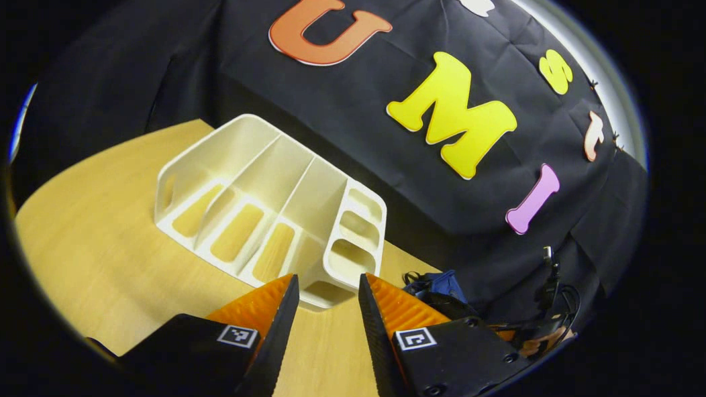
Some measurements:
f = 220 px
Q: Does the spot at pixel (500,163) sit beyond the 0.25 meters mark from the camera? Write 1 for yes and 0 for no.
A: 1
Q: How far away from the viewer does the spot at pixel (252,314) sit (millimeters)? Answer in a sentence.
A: The spot at pixel (252,314) appears at a camera distance of 81 millimeters.
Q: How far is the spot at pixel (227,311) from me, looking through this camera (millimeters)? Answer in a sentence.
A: From the viewpoint of this photo, the spot at pixel (227,311) is 79 millimeters away.
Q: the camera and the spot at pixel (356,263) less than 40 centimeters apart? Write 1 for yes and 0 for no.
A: 1
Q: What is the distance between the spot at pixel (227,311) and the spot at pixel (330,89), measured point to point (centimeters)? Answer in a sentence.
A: A string stretched from the spot at pixel (227,311) to the spot at pixel (330,89) would measure 52.7 centimeters.
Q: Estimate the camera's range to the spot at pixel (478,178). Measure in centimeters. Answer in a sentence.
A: The camera is separated from the spot at pixel (478,178) by 56.6 centimeters.
